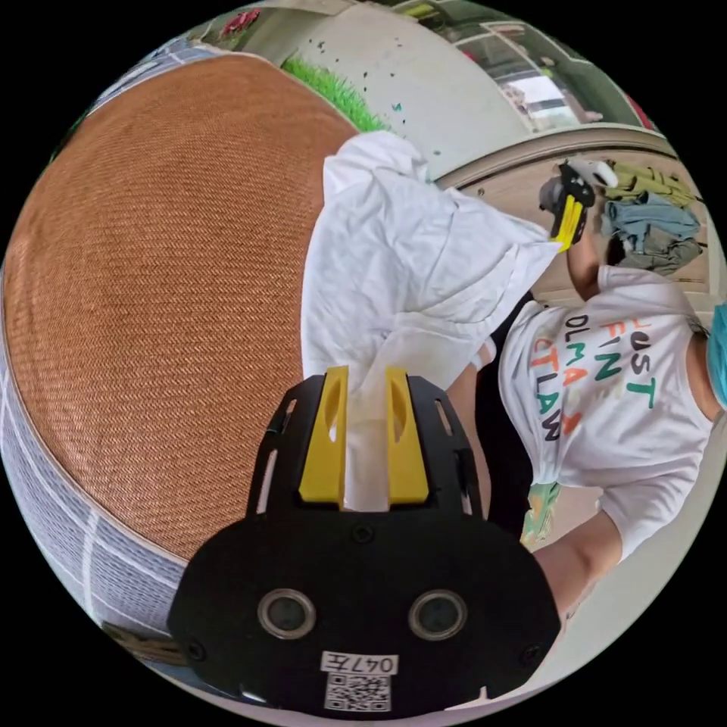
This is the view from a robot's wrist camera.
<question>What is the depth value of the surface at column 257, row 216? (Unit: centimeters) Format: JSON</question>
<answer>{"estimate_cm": 21.8}</answer>
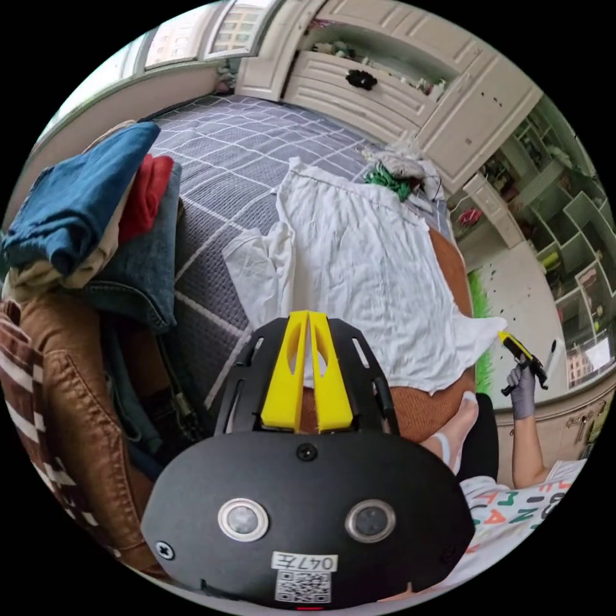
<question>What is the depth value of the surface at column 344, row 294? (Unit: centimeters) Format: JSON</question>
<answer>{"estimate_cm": 47.7}</answer>
